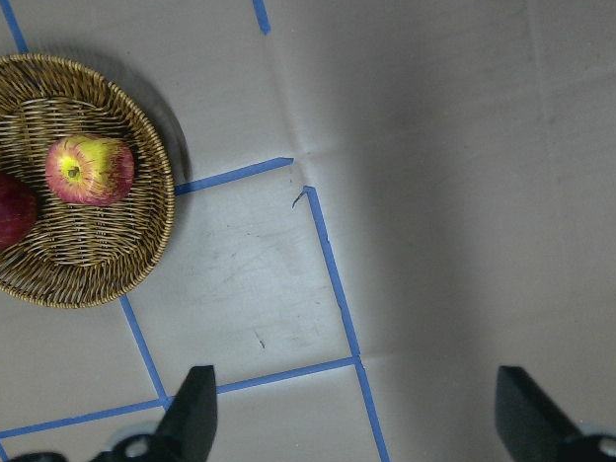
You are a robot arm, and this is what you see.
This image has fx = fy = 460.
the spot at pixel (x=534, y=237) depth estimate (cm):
47.0
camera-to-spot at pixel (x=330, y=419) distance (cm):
54.0
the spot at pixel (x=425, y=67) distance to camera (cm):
43.2
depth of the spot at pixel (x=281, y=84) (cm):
44.3
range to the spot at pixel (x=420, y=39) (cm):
42.5
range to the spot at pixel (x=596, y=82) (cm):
42.7
